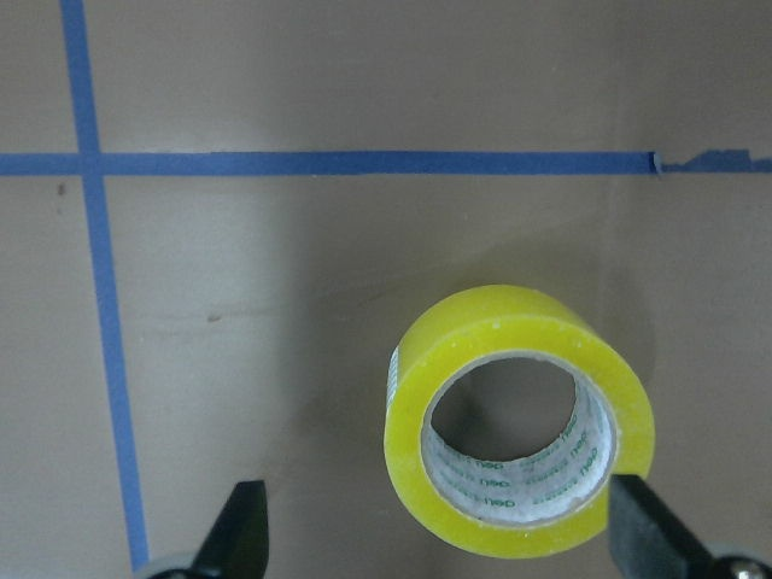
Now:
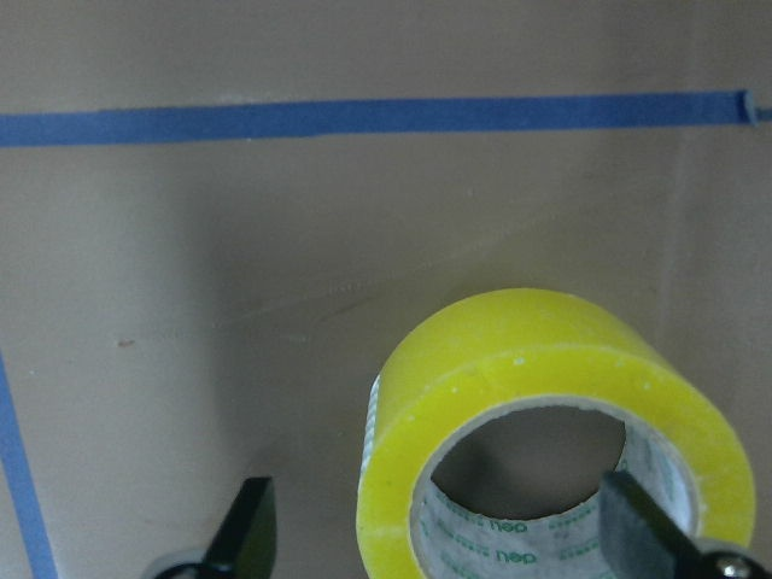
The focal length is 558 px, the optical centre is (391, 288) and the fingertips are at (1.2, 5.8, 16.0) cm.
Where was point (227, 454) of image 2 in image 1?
[282, 405]
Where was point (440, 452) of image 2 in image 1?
[443, 389]
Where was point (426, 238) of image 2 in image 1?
[435, 247]
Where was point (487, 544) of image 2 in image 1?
[473, 474]
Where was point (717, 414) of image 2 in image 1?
[626, 366]
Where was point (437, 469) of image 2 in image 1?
[440, 404]
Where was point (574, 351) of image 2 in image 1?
[532, 320]
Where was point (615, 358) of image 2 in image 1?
[559, 325]
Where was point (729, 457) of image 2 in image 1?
[635, 396]
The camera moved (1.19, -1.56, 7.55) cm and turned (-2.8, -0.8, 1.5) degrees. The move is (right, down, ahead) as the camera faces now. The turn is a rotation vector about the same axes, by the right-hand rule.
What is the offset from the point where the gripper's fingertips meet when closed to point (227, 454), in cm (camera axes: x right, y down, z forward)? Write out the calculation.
In image 1: (282, 405)
Lens distortion: small
Without the rotation = (282, 405) rotated by (2.8, 0.8, -1.5) degrees = (294, 379)
Shift in y = 379 - 454 = -75 px
Pixels from centre = 379 - 288 = 91 px
Depth = (focal length * move down - pixels from centre * move ahead) / shift = (558 * (-1.56) - 91 * 7.55) / (-75) = (-870.48 - 687.05) / (-75) = -1557.53 / (-75) = 20.8 cm
Right of the camera = (x - centre x) * depth / focal length = (227 - 391) * 20.8 / 558 = -6.1 cm
Down from the camera = (y - centre y) * depth / focal length = (454 - 288) * 20.8 / 558 = 6.2 cm
Offset = (right, down, depth) - fingertips = (-6.1, 6.2, 20.8) - (1.2, 5.8, 16.0) = (-7.3, 0.4, 4.8) cm
Between the fingers? no
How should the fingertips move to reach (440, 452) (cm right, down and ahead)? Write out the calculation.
In image 1: (443, 389)
Lens distortion: small
Without the rotation = (443, 389) rotated by (2.8, 0.8, -1.5) degrees = (453, 360)
Shift in y = 360 - 452 = -92 px
Pixels from centre = 360 - 288 = 72 px
Depth = (focal length * move down - pixels from centre * move ahead) / shift = (558 * (-1.56) - 72 * 7.55) / (-92) = (-870.48 - 543.6) / (-92) = -1414.08 / (-92) = 15.4 cm
Right of the camera = (x - centre x) * depth / focal length = (440 - 391) * 15.4 / 558 = 1.4 cm
Down from the camera = (y - centre y) * depth / focal length = (452 - 288) * 15.4 / 558 = 4.5 cm
Offset = (right, down, depth) - fingertips = (1.4, 4.5, 15.4) - (1.2, 5.8, 16.0) = (0.2, -1.3, -0.6) cm
Between the fingers? maybe
